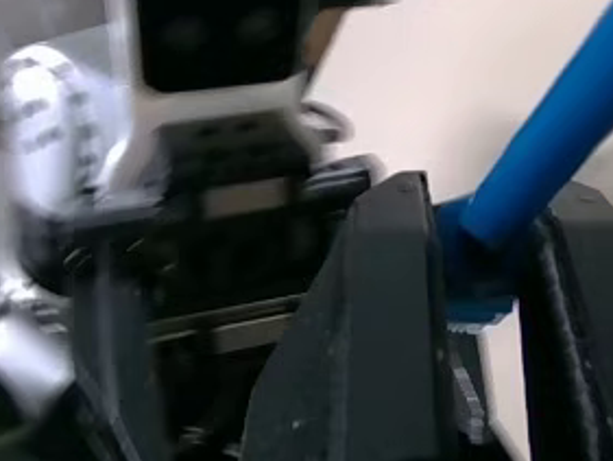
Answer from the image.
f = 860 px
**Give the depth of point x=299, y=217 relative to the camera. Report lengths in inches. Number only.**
8.1

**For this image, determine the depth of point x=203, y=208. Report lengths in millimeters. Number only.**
199

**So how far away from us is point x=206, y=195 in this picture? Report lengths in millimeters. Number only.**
202

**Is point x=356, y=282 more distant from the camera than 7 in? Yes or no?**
No.

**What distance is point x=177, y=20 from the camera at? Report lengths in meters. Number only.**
0.179

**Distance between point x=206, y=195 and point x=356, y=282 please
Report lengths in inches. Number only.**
5.2

